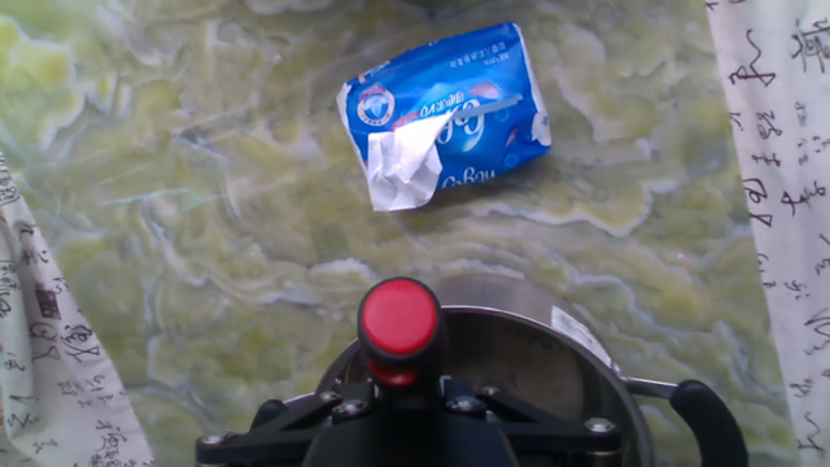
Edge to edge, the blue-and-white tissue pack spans 14.2 cm.
